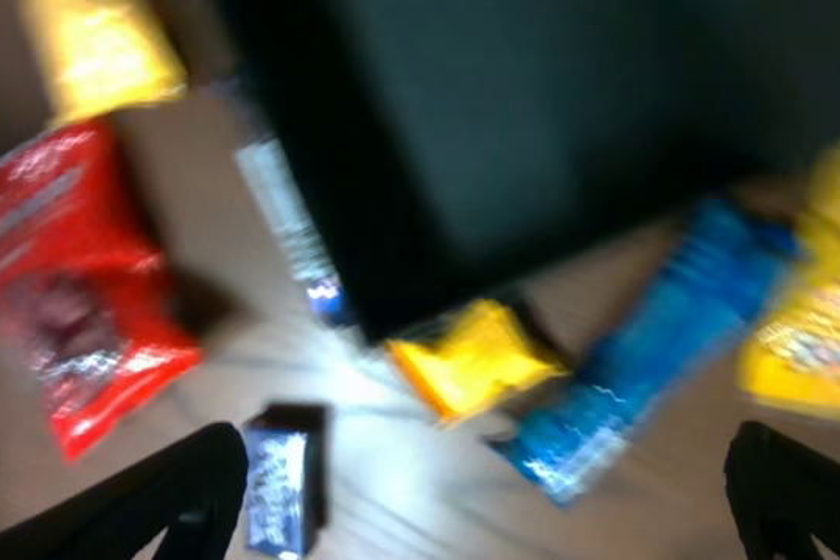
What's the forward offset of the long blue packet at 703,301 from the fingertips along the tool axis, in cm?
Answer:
13.9 cm.
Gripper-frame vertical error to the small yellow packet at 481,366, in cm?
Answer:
Down 7.6 cm.
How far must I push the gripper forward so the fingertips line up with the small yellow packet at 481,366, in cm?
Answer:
14.2 cm.
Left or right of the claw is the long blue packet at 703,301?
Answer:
Right.
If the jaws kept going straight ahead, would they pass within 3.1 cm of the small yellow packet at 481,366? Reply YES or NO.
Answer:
NO.
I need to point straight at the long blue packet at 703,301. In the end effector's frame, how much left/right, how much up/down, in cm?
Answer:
Right 10.4 cm; down 3.6 cm.
